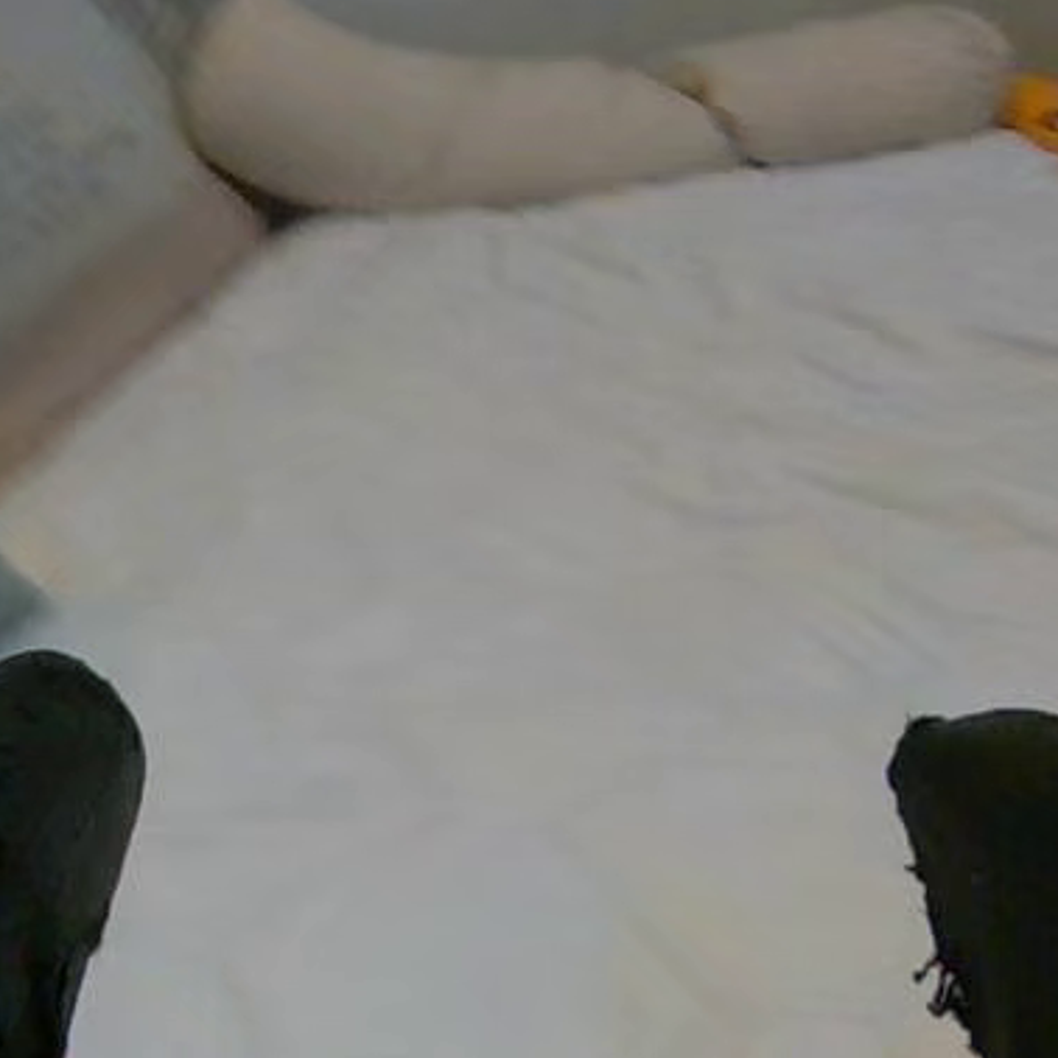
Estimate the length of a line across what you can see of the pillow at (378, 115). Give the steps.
True size ≈ 41.2 cm
Opposite edges: (189, 69), (643, 180)
Apparent size = √((643 - 189)² + (180 - 69)²) = 467 px
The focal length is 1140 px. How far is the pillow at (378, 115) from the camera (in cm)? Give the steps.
Depth = focal length · true size / apparent size = 1140 · 41.2 / 467 = 100.6 cm
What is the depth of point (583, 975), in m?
0.315
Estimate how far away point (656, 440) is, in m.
0.588
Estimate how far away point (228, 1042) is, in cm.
31.1
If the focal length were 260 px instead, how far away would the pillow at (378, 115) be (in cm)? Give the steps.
Depth = focal length · true size / apparent size = 260 · 41.2 / 467 = 22.9 cm
